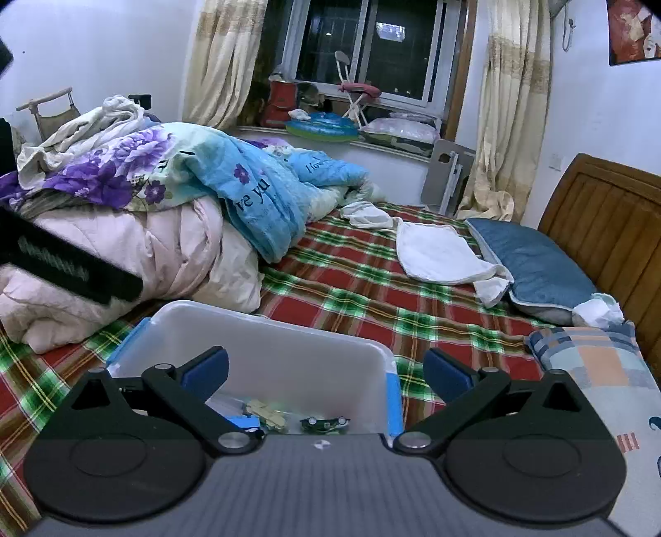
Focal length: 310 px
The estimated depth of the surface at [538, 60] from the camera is 1.25 m.
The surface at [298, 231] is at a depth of 0.70 m.
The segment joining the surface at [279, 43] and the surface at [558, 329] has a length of 2.86 m.
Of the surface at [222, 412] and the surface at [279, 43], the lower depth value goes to the surface at [222, 412].
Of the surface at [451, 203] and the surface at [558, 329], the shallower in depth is the surface at [558, 329].
